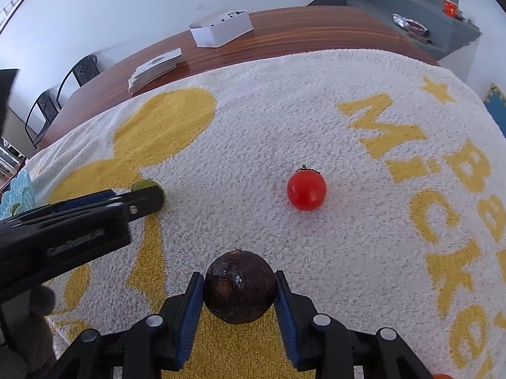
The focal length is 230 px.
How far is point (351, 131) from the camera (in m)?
0.168
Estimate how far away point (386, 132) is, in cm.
15.9
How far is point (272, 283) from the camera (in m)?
0.105
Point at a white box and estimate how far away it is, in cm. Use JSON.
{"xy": [222, 33], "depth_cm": 31.0}
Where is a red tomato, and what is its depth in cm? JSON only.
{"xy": [306, 191], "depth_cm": 13.7}
